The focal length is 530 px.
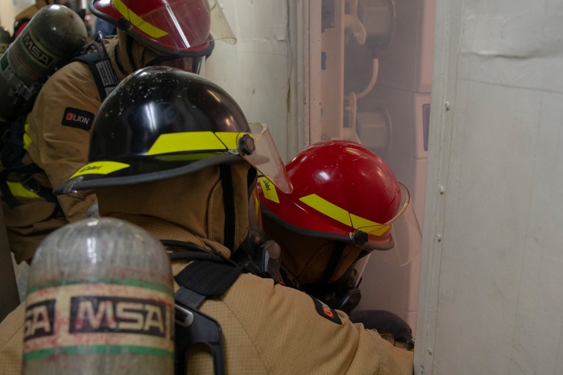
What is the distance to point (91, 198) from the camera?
234 centimetres

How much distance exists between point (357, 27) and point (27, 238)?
186cm

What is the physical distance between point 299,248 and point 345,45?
1434 millimetres

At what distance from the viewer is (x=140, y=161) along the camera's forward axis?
3.66ft

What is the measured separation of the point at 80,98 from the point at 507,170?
195 centimetres

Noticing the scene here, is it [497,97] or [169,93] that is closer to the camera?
[497,97]

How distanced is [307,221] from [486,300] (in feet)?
2.57

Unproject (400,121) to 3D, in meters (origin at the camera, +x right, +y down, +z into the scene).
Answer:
(0.58, -0.32, 2.66)

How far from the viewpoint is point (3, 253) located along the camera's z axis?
2229 millimetres

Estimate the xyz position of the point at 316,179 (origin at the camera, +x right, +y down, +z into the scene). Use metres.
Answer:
(0.11, -0.03, 1.70)

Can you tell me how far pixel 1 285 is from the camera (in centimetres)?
217

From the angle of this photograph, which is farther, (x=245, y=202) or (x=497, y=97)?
(x=245, y=202)

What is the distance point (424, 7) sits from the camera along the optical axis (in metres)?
2.37

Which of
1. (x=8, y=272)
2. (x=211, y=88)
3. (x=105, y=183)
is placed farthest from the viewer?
(x=8, y=272)

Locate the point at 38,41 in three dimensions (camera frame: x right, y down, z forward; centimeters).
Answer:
(-116, -70, 251)

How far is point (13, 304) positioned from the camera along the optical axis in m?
2.34

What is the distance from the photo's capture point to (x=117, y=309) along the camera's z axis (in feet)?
2.25

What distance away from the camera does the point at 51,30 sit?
2496 millimetres

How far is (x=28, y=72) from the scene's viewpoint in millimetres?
2540

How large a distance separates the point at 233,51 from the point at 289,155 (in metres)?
1.43

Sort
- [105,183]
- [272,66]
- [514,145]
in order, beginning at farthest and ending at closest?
[272,66]
[105,183]
[514,145]

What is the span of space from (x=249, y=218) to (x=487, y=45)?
29.9 inches

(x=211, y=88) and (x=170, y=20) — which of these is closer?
(x=211, y=88)
